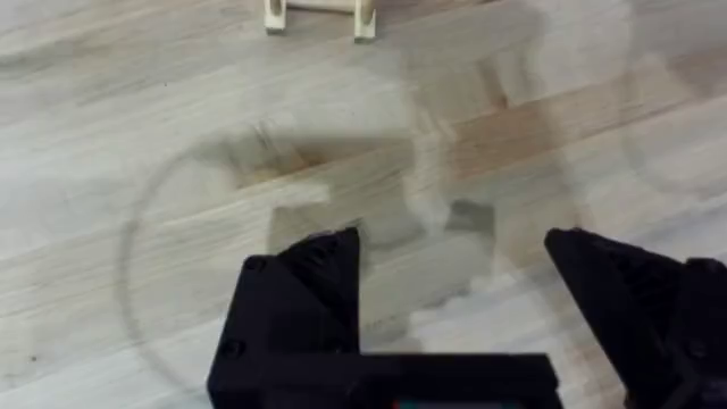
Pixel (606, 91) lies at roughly 37.0 centimeters from the camera.
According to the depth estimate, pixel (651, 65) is 37.5 centimeters from the camera.
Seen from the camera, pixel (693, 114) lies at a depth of 38.5 centimeters.
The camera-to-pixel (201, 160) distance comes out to 31.8 centimeters.
